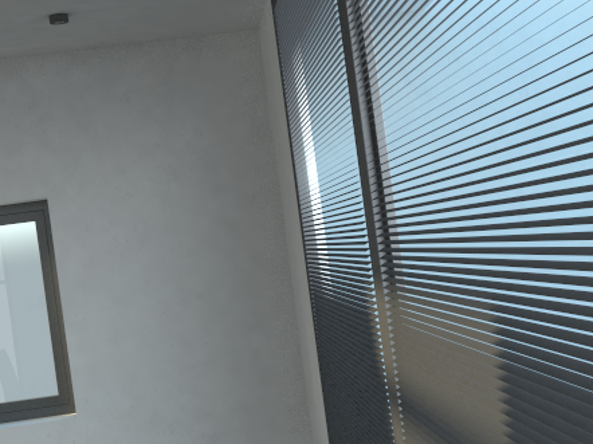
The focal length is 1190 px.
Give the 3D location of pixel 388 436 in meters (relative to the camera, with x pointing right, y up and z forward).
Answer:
(0.25, -0.59, 3.25)

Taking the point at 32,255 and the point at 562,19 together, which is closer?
the point at 562,19

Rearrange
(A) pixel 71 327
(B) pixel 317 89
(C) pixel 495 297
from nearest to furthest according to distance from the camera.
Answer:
(C) pixel 495 297
(B) pixel 317 89
(A) pixel 71 327

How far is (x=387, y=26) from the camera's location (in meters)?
2.66

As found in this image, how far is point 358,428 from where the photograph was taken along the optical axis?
3.89 metres

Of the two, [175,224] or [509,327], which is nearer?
[509,327]

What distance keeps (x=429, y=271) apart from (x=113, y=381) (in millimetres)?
3613

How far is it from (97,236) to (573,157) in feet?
15.2

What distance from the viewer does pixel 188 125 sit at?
19.5 ft

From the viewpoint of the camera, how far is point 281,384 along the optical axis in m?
5.95

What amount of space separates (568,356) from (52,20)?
3.75m

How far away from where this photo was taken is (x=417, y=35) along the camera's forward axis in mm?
2353

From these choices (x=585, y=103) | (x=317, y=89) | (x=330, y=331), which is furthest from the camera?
(x=330, y=331)

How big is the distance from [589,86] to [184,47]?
4.66 meters

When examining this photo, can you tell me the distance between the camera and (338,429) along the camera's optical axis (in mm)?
4564

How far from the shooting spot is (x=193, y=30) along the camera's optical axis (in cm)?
576

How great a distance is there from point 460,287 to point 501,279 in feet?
0.74

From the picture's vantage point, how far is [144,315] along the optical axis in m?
5.89

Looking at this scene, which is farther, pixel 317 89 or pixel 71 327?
pixel 71 327

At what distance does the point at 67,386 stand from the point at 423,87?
4105mm

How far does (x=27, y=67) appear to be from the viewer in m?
5.87

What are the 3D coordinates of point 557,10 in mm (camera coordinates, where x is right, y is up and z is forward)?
(327, 266, 1506)

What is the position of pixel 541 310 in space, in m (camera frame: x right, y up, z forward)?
(0.36, -0.13, 1.74)
